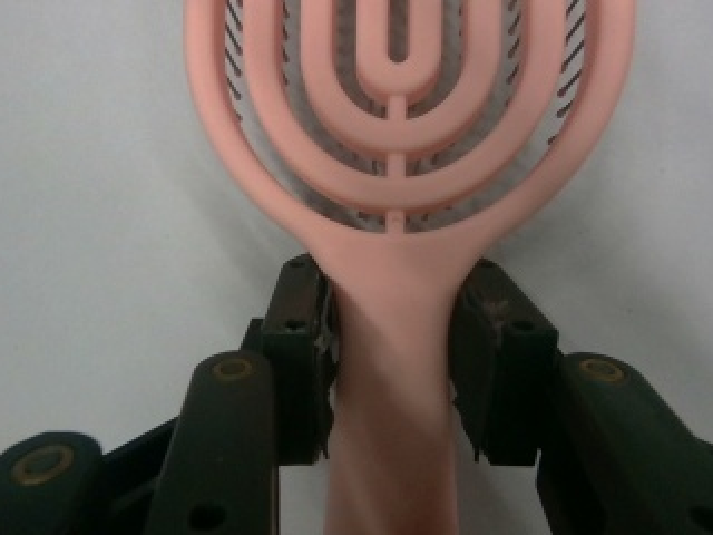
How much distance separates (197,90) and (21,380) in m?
0.081

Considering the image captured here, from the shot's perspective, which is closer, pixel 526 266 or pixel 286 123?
pixel 286 123

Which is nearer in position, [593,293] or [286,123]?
[286,123]

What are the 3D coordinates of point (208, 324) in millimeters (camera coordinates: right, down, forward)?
(-33, 13, 108)

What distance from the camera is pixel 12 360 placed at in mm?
107

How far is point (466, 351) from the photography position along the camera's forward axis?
76mm

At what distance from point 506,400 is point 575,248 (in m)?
0.055

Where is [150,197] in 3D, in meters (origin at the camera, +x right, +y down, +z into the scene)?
(-0.047, -0.016, 0.109)

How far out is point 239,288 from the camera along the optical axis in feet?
0.357

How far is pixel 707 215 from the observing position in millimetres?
111

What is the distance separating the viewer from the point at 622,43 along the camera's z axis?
68 mm

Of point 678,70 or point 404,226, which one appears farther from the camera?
point 678,70

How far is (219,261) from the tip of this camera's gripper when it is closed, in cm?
3.7

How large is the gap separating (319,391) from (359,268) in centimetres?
2.0

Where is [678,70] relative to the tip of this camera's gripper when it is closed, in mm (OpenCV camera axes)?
(69, -52, 1)

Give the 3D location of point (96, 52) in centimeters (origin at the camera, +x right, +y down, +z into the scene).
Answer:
(-6.1, -5.1, 11.1)

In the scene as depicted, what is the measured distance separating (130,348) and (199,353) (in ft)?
0.052

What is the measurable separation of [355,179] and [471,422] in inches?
1.61

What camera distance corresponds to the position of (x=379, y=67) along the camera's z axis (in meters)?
0.073

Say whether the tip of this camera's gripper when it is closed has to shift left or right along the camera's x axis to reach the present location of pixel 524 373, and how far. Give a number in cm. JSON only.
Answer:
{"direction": "right", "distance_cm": 1.9}

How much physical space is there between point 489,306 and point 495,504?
59 mm

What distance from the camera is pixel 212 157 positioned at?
0.362 feet

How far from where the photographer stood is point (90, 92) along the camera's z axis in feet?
0.363

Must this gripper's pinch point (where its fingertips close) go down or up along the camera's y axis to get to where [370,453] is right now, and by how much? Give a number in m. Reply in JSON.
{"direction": "down", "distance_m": 0.024}

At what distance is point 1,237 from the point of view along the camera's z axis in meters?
0.108
